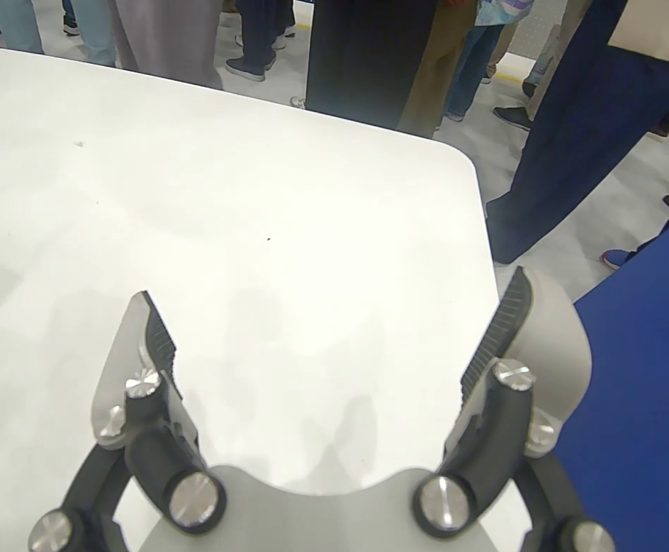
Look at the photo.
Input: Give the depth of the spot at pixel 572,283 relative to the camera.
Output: About 1.320 m.
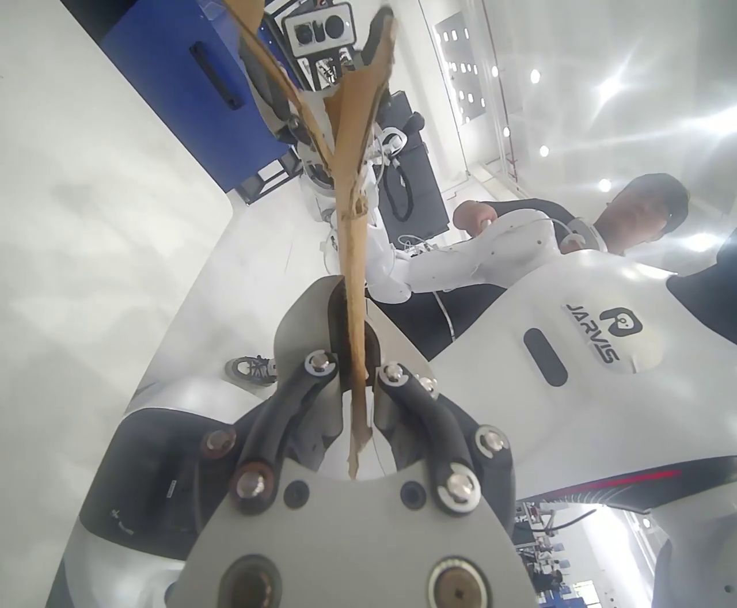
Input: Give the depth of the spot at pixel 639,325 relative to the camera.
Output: About 0.249 m.
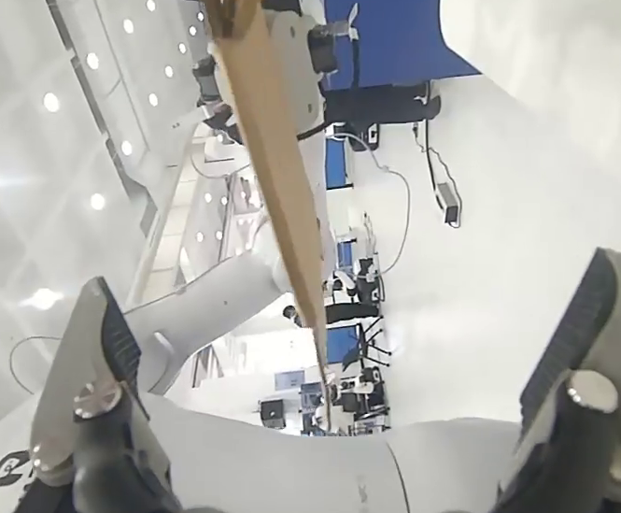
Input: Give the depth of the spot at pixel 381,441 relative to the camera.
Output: About 0.488 m.
